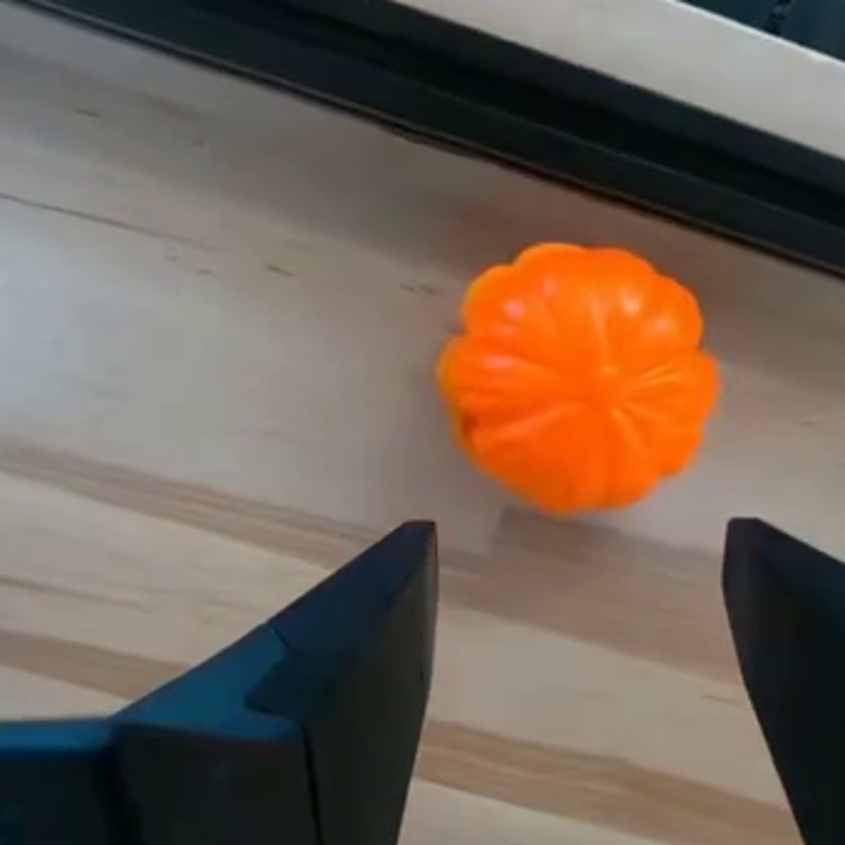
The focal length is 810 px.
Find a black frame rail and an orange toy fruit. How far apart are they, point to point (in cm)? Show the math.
Black frame rail: pixel (699, 150), depth ≈ 17.0 cm
Orange toy fruit: pixel (580, 376), depth ≈ 14.5 cm
Offset in the image plane ≈ 5.6 cm
Depth offset = 17.0 - 14.5 = 2.5 cm
Total distance = √(offset in the image plane² + depth offset²) = √(5.6² + 2.5²) = 6.1 cm
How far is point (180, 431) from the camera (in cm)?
17.7
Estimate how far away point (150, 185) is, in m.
0.17
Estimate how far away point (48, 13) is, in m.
0.16
